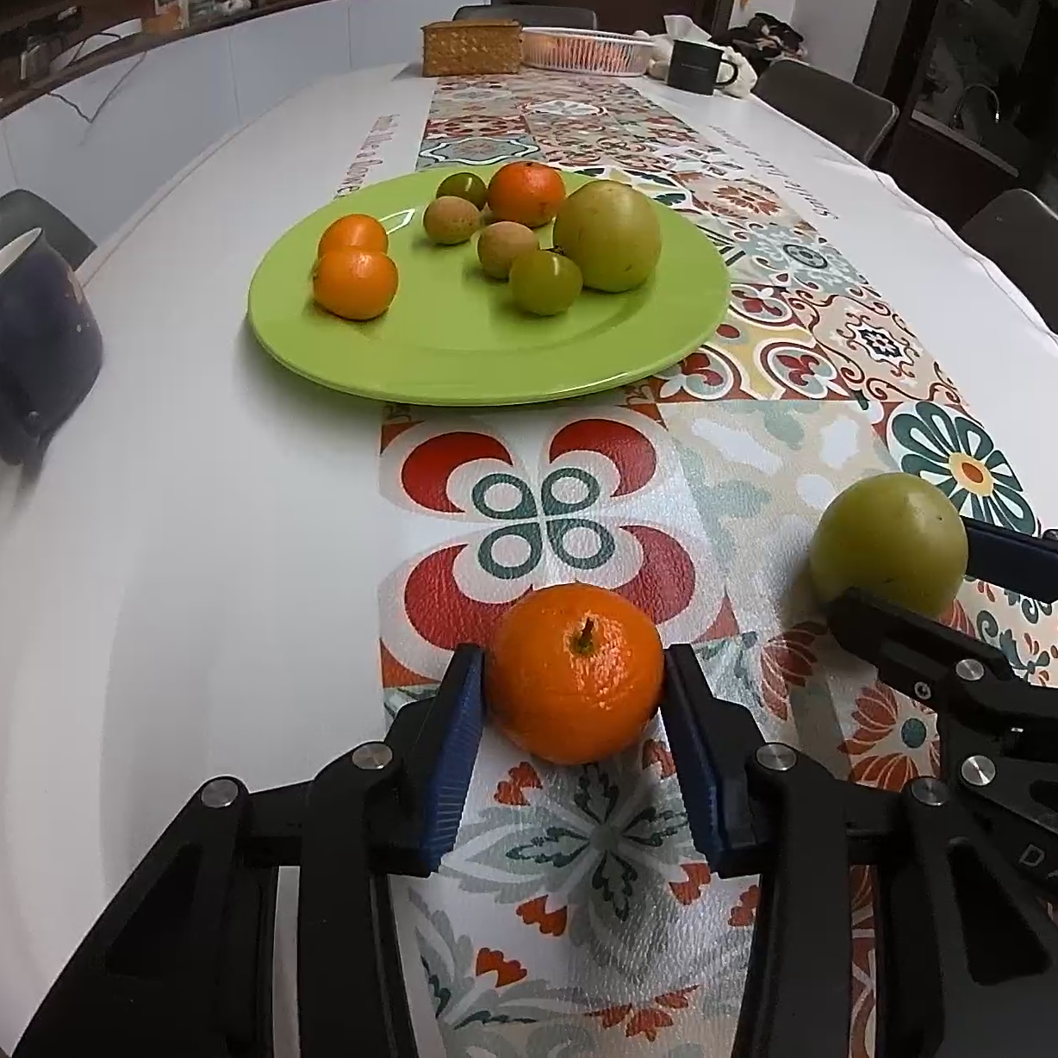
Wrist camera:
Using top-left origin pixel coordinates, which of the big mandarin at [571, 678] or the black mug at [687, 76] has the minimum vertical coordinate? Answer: The black mug
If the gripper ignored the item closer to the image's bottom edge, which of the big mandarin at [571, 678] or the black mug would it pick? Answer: The black mug
